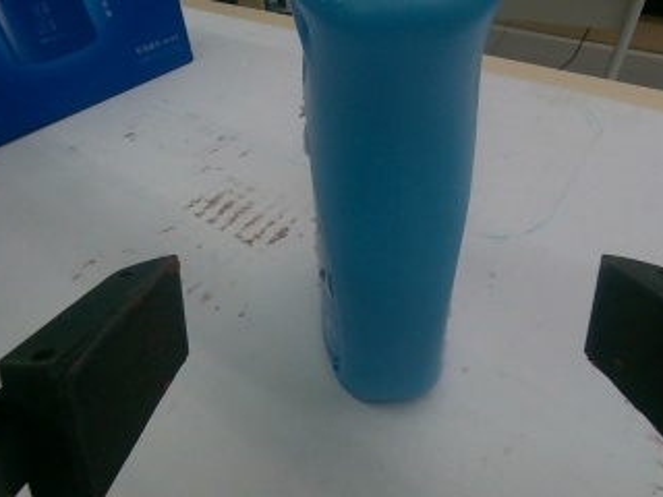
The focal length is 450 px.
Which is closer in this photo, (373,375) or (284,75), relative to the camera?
(373,375)

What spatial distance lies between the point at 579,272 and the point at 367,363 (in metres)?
0.135

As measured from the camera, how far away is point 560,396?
183 mm

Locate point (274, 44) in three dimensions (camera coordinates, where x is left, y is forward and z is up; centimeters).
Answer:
(6.2, 49.1, 22.2)

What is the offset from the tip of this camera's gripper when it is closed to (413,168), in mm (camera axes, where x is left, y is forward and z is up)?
(-9, 7, 27)

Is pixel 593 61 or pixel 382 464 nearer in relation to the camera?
pixel 382 464

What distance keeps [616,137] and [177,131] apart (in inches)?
13.23

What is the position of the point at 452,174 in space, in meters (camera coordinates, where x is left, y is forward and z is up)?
(-0.034, 0.124, 0.020)

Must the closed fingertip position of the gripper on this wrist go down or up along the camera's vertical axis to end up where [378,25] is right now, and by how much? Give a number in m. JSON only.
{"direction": "up", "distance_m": 0.054}

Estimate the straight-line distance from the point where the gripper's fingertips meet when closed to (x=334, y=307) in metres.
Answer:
0.050

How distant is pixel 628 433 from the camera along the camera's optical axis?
171mm

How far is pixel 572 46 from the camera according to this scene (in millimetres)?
2149

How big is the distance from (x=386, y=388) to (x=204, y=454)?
0.077 meters

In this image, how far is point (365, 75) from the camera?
0.103m

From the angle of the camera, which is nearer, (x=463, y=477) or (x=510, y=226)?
(x=463, y=477)

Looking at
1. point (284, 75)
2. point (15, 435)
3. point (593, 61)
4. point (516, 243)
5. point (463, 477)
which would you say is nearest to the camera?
point (15, 435)

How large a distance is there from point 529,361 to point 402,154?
0.424 feet

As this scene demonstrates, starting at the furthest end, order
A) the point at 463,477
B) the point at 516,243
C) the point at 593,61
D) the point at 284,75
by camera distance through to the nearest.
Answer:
the point at 593,61
the point at 284,75
the point at 516,243
the point at 463,477

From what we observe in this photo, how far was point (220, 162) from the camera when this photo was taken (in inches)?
13.15

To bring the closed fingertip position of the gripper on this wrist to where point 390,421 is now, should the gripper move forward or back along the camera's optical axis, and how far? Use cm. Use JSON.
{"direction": "forward", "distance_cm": 7.0}

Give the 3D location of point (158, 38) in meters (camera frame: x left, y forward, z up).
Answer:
(0.169, 0.443, 0.205)

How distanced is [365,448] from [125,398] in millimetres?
125

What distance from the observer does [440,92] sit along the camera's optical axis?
0.350 ft

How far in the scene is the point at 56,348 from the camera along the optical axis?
2.49 inches

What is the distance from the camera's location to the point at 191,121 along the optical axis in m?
0.383

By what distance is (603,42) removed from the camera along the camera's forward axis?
6.889 feet

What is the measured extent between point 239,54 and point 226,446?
0.413 m
